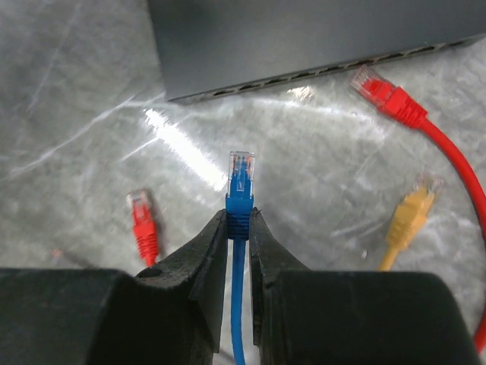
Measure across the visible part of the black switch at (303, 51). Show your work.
Physical size ≈ 14.1 cm
Edges: (157, 51), (433, 51)
Size in pixels = 433 − 157 = 276 px
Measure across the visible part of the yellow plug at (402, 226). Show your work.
Physical size ≈ 1.4 cm
Edges: (392, 219), (414, 235)
Size in pixels = √((414 − 392)² + (235 − 219)²) = 27 px
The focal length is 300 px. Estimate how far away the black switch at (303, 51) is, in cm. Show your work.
Depth = focal length × physical size / size in pixels = 300 × 14.1 / 276 = 15.3 cm
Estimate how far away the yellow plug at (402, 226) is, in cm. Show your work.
Depth = focal length × physical size / size in pixels = 300 × 1.4 / 27 = 15.6 cm
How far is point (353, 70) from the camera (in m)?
0.163
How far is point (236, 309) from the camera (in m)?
0.154
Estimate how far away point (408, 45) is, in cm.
13.5
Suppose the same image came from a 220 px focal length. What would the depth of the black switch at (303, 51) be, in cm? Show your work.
Depth = focal length × physical size / size in pixels = 220 × 14.1 / 276 = 11.2 cm
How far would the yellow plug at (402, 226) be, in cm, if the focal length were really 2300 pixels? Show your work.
Depth = focal length × physical size / size in pixels = 2300 × 1.4 / 27 = 119.3 cm
